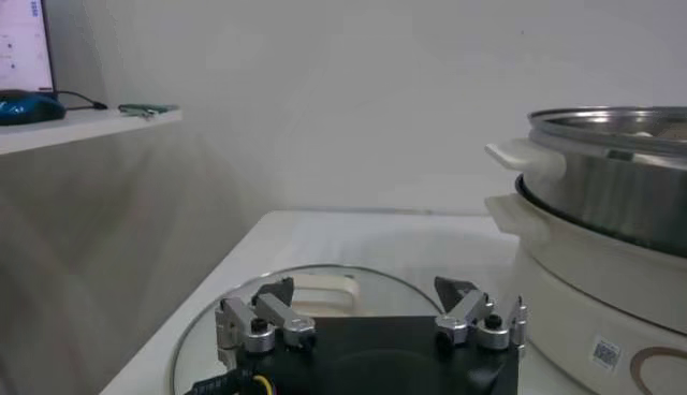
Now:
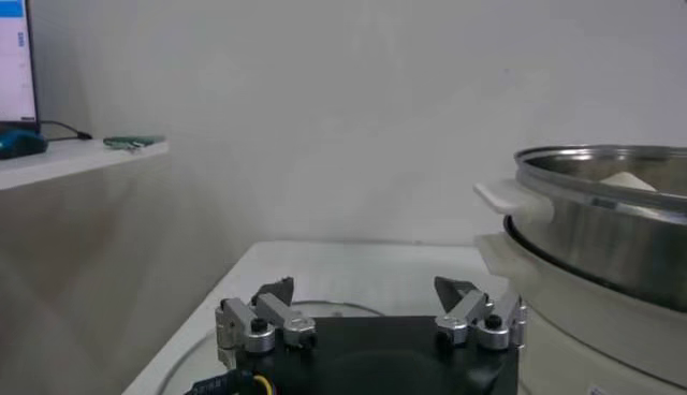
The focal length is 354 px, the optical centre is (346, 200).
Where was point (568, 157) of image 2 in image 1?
[584, 119]
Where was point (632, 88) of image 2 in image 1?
[659, 49]
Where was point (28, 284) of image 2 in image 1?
[53, 253]
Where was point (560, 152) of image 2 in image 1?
[577, 115]
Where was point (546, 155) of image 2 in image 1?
[562, 117]
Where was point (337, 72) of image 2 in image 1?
[349, 38]
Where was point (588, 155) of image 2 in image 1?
[606, 117]
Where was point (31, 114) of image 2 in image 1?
[48, 84]
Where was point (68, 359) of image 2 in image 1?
[93, 323]
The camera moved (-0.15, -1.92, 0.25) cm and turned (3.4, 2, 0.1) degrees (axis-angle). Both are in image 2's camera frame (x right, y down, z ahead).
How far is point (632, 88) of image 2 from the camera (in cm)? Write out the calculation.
Same point in image 1: (659, 49)
Lens distortion: small
With the camera's turn undone = (659, 49) rotated by (-3.4, -2, -0.1) degrees = (631, 77)
Disparity in y = 77 - 88 = -11 px
Pixels from centre = 77 - 200 = -123 px
Depth = (focal length * move down - pixels from centre * move ahead) / disparity = (354 * (-1.92) - (-123) * 0.25) / (-11) = (-679.68 - (-30.75)) / (-11) = -648.93 / (-11) = 59.0 cm
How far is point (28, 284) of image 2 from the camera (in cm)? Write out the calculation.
Same point in image 1: (53, 253)
Lens distortion: small
With the camera's turn undone = (53, 253) rotated by (-3.4, -2, -0.1) degrees = (28, 277)
Disparity in y = 277 - 284 = -7 px, too small to triangulate
Depth ~ 82.4 cm
